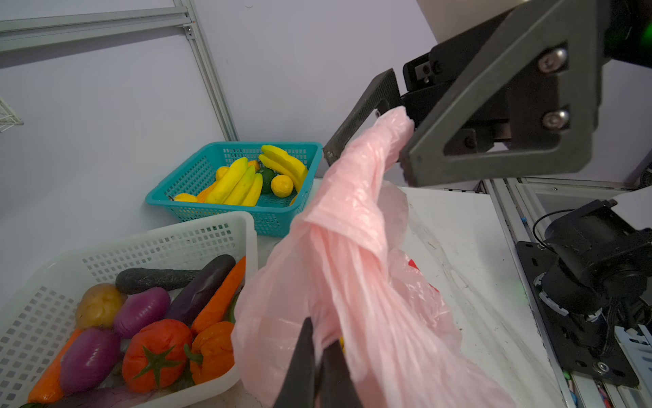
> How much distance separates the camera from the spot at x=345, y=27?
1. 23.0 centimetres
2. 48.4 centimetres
2.
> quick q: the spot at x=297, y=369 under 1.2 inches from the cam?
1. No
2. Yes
1.
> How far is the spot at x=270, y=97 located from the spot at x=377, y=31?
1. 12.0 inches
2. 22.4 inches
1.
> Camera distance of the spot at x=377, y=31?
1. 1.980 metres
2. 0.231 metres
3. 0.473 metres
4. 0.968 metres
3.
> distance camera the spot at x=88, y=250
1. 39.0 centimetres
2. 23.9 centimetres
1.
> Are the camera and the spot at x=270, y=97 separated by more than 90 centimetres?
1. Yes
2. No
2.
